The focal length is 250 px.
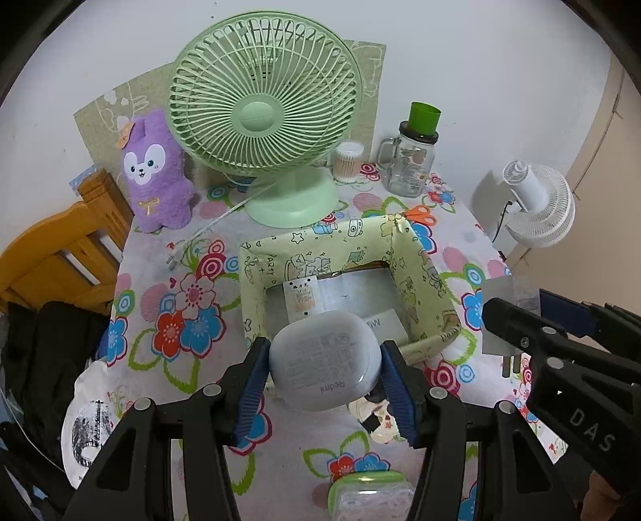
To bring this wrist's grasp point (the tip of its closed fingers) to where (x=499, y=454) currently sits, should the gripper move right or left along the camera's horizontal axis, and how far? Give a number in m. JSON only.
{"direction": "right", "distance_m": 0.052}

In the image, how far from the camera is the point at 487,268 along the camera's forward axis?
0.367 metres

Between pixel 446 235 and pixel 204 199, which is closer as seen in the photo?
pixel 446 235

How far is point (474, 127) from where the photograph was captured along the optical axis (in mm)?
475

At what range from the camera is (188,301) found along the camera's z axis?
32.0cm

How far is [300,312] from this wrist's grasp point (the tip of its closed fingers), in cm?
15.8

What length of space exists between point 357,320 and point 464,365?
0.864 feet

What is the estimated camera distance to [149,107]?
26.6 cm

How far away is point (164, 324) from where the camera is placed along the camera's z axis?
0.982ft

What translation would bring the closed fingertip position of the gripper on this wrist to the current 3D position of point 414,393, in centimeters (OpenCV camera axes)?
(3.2, 0.4, -5.7)

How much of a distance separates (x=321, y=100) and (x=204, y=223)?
1.016 feet

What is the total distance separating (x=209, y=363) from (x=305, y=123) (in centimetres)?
30.0

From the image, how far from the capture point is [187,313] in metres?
0.311

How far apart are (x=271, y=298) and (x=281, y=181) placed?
207 mm

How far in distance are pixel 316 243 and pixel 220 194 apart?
0.297 m

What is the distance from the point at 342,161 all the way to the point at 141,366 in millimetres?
484

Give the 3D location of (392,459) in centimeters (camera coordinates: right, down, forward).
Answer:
(8.0, 20.7, 22.0)

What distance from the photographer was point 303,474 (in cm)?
21.1

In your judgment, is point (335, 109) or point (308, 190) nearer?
point (335, 109)

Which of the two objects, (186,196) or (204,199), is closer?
(186,196)

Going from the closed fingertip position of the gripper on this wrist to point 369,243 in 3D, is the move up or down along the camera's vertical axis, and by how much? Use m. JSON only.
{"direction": "up", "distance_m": 0.079}

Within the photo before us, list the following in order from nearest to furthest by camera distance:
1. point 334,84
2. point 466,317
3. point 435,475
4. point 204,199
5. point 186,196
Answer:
point 435,475 < point 334,84 < point 466,317 < point 186,196 < point 204,199

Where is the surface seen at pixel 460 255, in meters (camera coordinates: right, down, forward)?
(0.238, -0.043, 0.379)

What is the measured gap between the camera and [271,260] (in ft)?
0.914

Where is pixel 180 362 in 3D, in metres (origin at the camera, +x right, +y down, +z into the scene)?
(-0.189, 0.110, 0.273)

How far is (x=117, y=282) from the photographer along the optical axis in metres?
0.331

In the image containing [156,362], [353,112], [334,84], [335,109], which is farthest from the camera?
[156,362]
